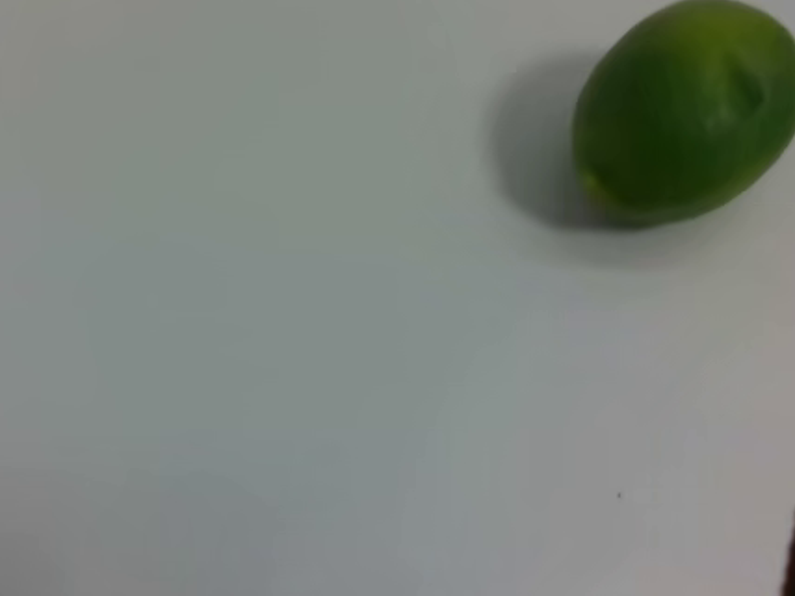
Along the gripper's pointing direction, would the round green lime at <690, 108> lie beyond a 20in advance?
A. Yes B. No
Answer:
B.
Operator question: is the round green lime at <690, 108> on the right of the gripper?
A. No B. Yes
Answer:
B.
